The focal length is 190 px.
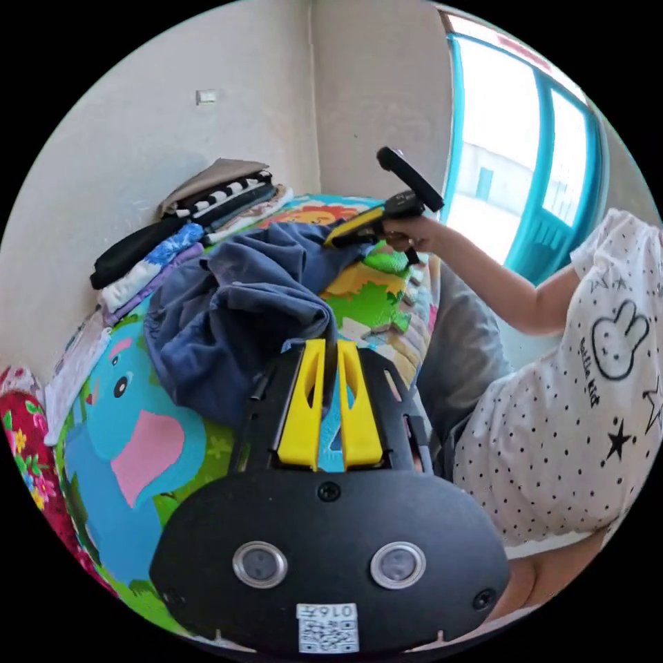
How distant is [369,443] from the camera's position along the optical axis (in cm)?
6.5

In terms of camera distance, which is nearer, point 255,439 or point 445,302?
point 255,439

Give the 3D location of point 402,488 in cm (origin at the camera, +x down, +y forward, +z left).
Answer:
(4.4, 4.5, -2.0)

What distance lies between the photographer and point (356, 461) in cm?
6.0

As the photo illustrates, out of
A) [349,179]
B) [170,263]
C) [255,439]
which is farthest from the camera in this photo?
[349,179]

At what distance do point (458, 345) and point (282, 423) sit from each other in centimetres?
54.5

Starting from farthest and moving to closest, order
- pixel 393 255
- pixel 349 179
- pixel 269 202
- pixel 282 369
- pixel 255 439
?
pixel 349 179 → pixel 269 202 → pixel 393 255 → pixel 282 369 → pixel 255 439

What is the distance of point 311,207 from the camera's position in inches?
31.46

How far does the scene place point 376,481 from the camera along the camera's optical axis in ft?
0.157

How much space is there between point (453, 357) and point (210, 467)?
58.4 centimetres

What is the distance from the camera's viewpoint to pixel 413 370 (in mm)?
326

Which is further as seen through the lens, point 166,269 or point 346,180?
point 346,180

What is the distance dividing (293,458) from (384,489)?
0.106ft

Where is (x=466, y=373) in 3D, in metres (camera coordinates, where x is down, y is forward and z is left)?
(0.095, 0.450, -0.354)

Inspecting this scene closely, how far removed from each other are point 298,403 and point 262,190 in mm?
1007

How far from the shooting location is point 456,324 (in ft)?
1.575

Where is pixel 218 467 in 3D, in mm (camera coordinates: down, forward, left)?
(153, 176, 139)

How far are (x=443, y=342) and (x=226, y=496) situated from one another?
1.918 feet

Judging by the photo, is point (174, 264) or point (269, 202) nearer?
point (174, 264)

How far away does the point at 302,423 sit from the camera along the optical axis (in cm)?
7.2

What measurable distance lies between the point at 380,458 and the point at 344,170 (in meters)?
2.306

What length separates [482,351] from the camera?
0.431 metres

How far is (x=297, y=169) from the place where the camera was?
4.521 feet
